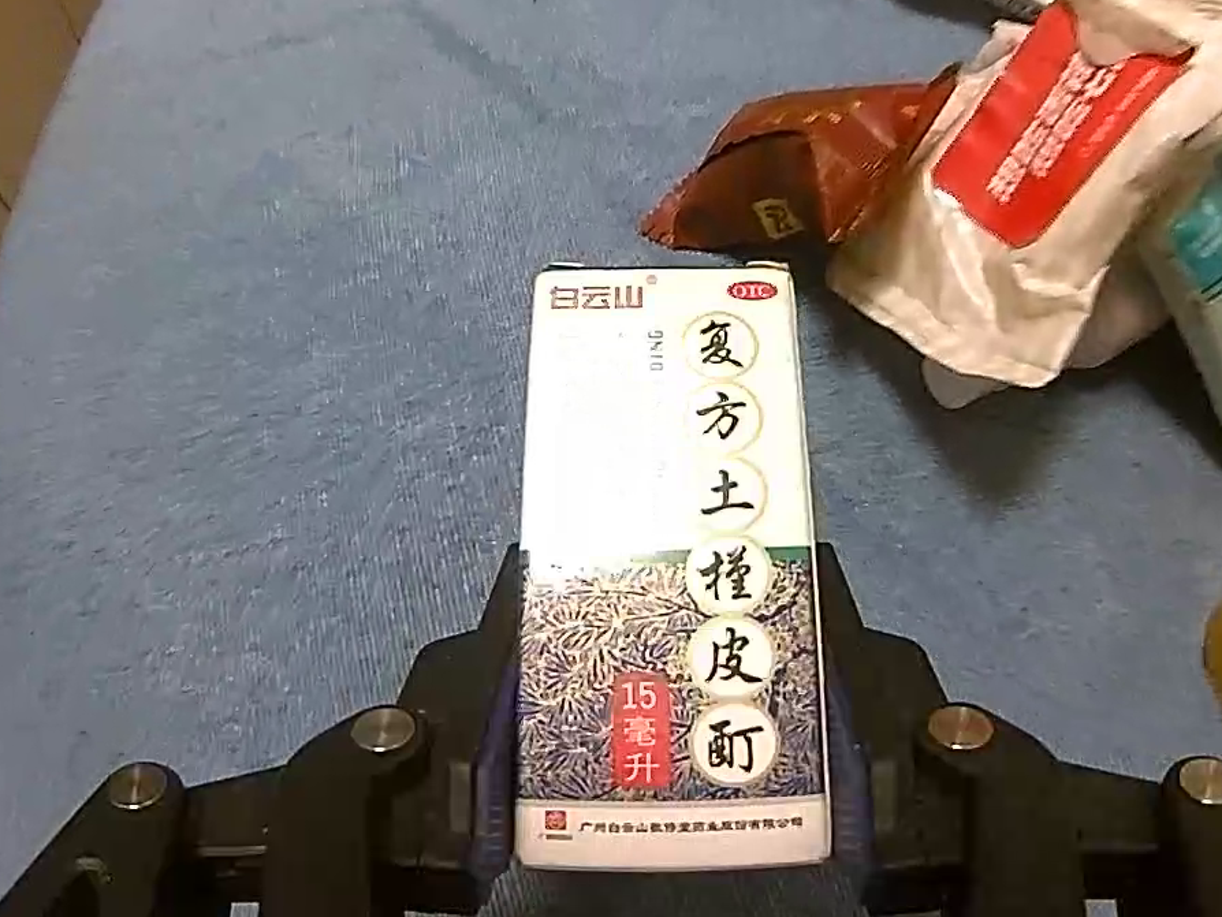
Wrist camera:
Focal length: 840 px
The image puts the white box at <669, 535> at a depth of 9.5 cm.
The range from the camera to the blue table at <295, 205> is 21.8 cm.
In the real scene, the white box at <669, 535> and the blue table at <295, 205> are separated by 17.3 cm, point to point.
